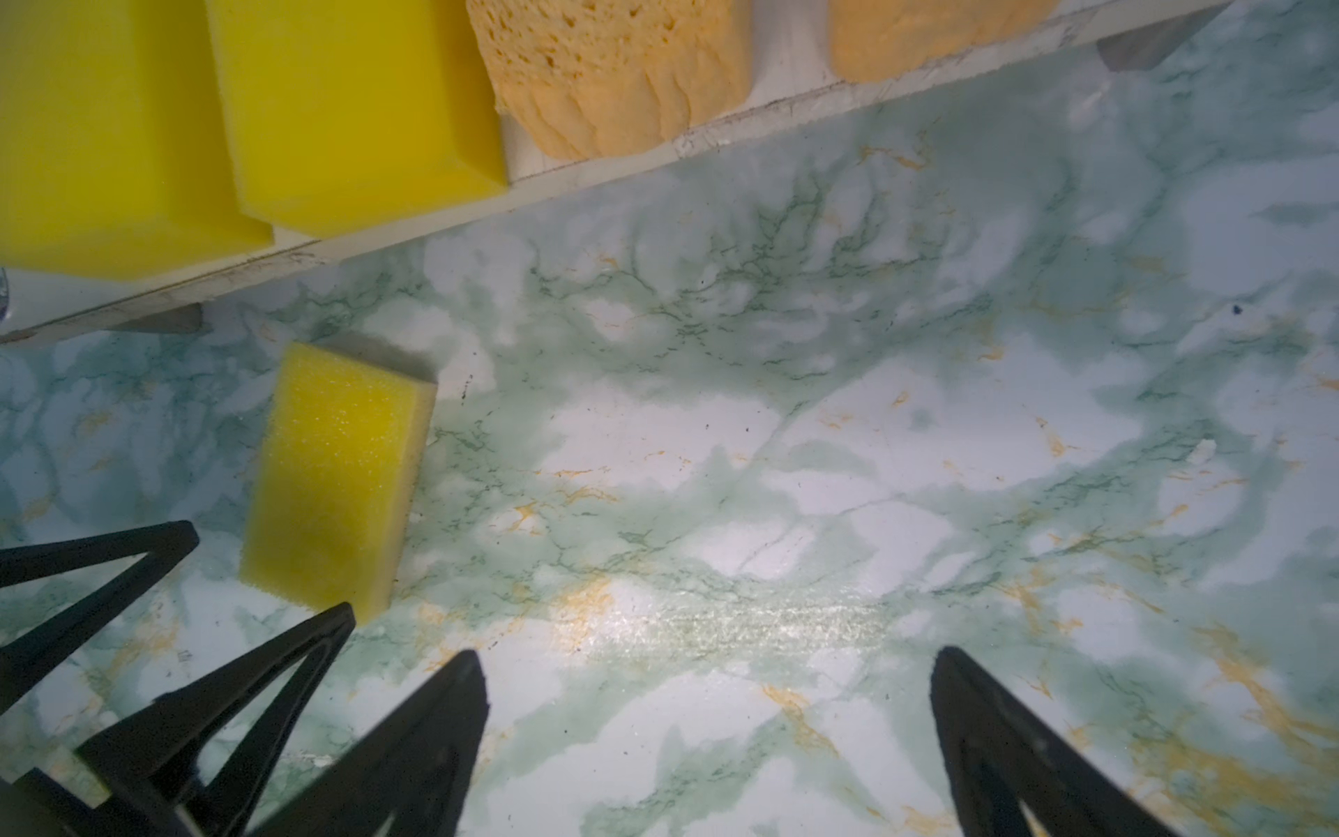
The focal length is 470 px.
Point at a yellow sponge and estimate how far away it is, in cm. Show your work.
Position in the image: (341, 451)
Edges: (307, 605), (362, 362)
Size in the image = √((362 − 307)² + (605 − 362)²) = 249 px
Physical size ≈ 11.4 cm
Distance from the camera = focal length × physical size ÷ size in the image = 470 × 11.4 ÷ 249 = 21.5 cm
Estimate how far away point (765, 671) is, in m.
0.210
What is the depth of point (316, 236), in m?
0.157
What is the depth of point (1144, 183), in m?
0.178
